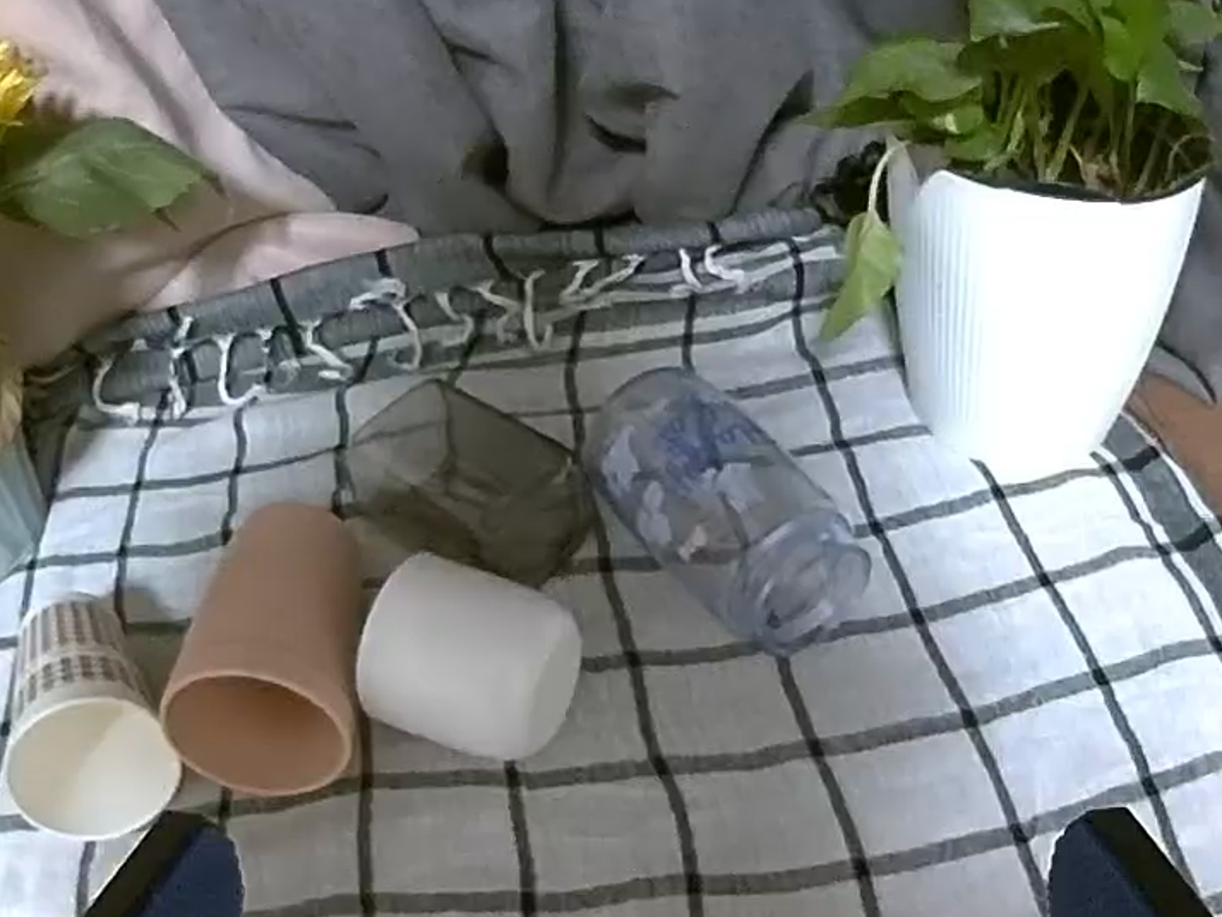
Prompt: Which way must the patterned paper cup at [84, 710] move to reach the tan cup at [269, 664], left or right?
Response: right

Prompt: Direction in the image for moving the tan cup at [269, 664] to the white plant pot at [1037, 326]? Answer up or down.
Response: up

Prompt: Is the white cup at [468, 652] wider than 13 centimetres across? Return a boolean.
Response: false

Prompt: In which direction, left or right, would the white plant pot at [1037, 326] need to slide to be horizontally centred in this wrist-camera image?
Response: left

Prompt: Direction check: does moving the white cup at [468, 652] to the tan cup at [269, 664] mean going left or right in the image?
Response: left

